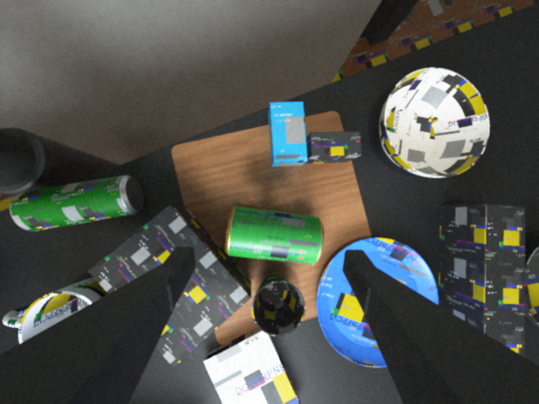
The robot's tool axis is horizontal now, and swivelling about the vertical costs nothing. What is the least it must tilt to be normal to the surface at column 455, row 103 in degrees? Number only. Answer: 26
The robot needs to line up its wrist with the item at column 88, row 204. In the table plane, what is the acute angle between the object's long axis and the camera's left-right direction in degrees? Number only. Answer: 10
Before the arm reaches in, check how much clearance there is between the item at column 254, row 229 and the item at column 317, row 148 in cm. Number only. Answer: 8.0
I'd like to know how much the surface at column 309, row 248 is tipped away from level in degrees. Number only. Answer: 15
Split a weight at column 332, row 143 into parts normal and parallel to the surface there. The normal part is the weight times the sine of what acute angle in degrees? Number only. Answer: 90
